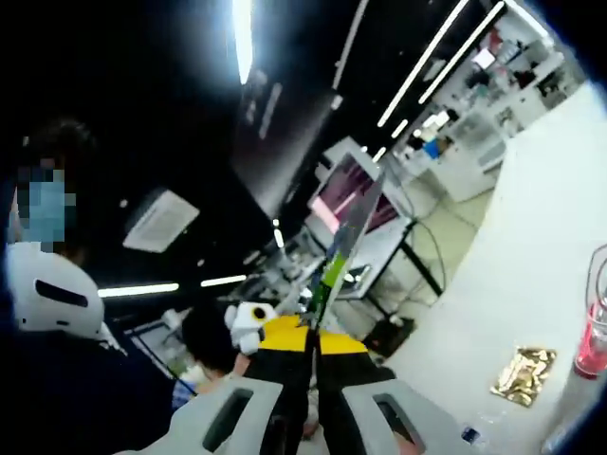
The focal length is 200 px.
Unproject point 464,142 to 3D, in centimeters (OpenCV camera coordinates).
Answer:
(135.5, -86.5, 131.9)

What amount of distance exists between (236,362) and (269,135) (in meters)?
0.603

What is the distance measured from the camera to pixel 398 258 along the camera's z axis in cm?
182.7

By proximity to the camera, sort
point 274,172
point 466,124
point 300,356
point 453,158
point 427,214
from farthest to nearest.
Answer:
point 427,214
point 453,158
point 466,124
point 274,172
point 300,356

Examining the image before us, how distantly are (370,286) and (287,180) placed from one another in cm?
43.5

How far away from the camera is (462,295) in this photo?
28.4cm

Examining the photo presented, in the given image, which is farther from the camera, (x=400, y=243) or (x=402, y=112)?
(x=402, y=112)

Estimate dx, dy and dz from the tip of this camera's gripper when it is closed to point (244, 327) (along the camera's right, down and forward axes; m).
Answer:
(-0.115, 0.075, 0.129)

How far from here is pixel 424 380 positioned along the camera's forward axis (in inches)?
7.84

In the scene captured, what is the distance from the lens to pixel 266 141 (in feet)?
1.951

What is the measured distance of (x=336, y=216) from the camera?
70.4 centimetres

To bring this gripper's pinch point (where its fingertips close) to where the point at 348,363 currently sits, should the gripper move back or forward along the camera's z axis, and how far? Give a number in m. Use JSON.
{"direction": "back", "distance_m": 0.058}

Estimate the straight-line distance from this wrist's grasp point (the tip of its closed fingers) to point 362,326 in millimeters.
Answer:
1704

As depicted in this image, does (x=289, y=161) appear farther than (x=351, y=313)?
No

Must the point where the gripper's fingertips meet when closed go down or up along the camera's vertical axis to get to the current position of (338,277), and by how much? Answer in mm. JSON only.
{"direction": "up", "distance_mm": 35}

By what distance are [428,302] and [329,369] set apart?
1749 mm

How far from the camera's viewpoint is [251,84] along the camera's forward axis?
1.530ft

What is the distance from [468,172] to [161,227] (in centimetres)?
393.0

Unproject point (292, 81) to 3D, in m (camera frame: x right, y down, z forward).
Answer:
(-0.058, -0.386, 0.385)

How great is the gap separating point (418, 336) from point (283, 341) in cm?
31.9

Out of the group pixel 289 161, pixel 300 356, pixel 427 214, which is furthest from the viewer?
pixel 427 214

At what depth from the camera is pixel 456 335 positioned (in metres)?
0.224

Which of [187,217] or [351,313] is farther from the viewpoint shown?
[187,217]

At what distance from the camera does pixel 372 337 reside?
1474mm

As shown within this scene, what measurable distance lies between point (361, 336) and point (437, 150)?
247.2cm

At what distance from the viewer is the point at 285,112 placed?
0.465 m

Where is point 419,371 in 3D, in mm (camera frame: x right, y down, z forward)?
(156, 202, 223)
